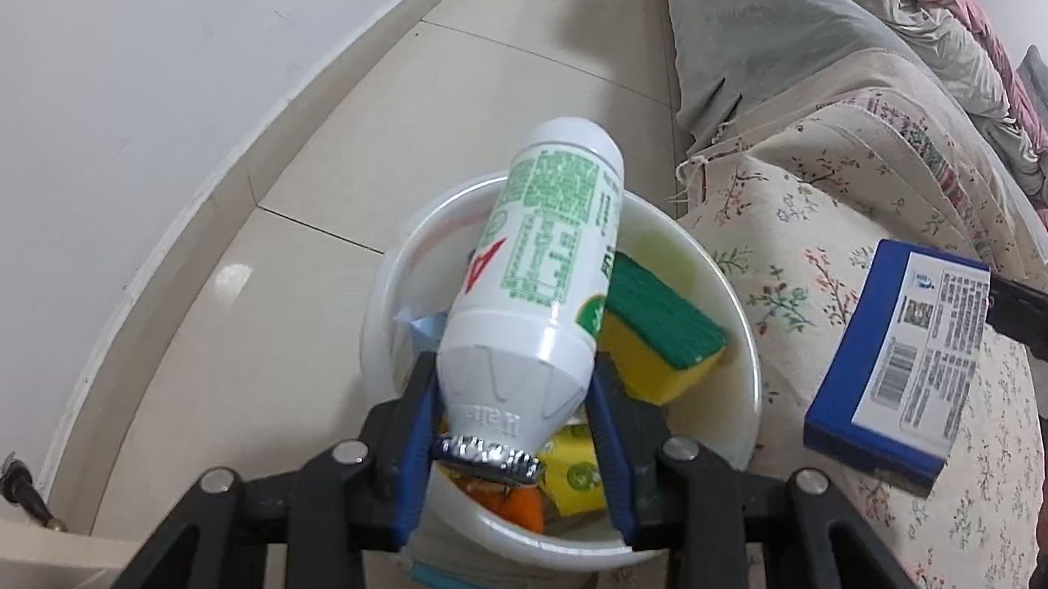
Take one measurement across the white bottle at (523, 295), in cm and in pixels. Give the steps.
Physical size ≈ 3.5 cm
Edges: (465, 278), (601, 318)
Size in pixels = √((601 - 465)² + (318 - 278)²) = 142 px
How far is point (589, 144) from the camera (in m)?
0.139
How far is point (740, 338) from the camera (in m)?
0.208
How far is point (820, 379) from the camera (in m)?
0.184
